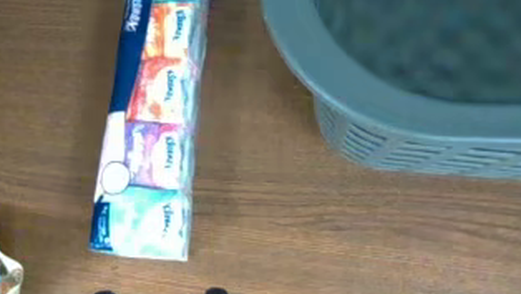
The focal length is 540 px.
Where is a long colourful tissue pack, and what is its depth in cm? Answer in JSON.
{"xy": [141, 211], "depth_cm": 42.1}
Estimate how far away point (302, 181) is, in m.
0.470
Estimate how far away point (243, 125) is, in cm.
49.1
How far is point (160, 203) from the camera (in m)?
0.422
